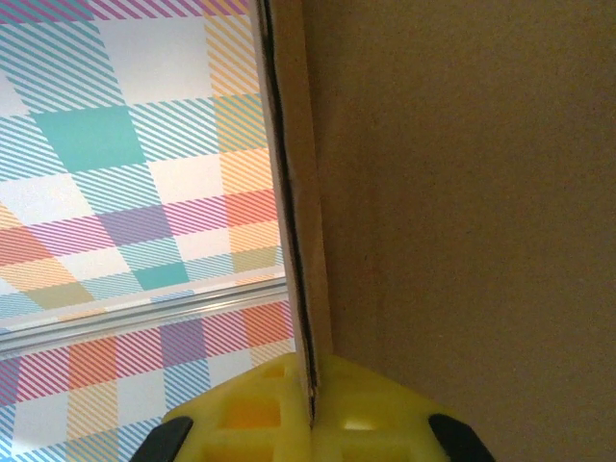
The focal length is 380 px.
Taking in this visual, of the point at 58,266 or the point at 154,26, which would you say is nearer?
the point at 154,26

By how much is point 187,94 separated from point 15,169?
0.211 metres

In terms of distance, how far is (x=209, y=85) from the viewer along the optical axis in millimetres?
388

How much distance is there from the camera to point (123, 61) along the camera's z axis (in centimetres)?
34.3

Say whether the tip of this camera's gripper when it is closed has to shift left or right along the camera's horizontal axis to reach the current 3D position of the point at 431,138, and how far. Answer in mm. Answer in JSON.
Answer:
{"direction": "right", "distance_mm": 35}

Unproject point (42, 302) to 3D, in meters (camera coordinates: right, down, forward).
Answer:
(-0.468, 0.126, 0.672)

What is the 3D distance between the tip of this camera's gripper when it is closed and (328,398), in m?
0.024

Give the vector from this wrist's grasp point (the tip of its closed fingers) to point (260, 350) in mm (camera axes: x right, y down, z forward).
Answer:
(-92, 213, 698)

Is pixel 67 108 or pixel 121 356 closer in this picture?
pixel 67 108

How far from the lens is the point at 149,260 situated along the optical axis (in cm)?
64.4

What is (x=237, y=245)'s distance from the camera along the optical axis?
68.5cm

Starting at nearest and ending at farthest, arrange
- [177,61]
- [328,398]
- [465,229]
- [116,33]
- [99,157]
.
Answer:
[328,398] → [465,229] → [116,33] → [177,61] → [99,157]

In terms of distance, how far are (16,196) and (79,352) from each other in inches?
16.92

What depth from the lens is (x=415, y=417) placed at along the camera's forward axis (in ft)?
0.206

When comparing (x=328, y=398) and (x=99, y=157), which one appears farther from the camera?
(x=99, y=157)

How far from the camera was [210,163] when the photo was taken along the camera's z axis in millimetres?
487

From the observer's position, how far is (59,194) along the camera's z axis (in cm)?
46.3

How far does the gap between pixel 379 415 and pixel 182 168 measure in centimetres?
46.3

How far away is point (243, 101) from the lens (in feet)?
1.369

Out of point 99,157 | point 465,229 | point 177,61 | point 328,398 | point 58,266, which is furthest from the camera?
point 58,266

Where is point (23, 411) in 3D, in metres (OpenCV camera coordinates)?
(-0.516, 0.330, 0.691)

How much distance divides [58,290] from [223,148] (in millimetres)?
423

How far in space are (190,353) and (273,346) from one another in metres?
0.172

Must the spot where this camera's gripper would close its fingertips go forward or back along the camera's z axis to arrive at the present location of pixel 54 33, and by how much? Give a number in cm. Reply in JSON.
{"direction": "forward", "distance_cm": 21.6}

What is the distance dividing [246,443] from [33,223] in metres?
0.559

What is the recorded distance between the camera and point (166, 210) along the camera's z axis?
0.544 meters

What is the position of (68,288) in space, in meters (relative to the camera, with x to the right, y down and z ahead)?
(-0.409, 0.097, 0.654)
